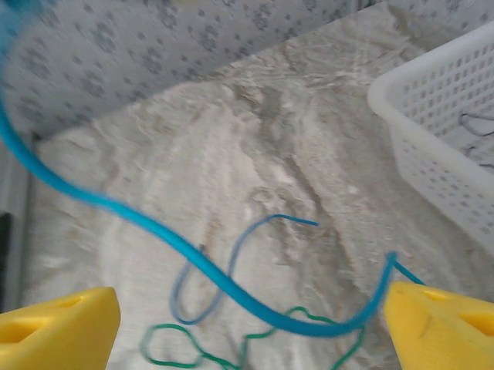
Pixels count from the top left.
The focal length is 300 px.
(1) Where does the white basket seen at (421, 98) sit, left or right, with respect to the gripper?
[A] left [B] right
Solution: [B] right
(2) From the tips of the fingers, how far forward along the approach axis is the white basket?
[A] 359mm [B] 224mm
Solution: [B] 224mm
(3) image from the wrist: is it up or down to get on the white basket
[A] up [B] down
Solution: [A] up
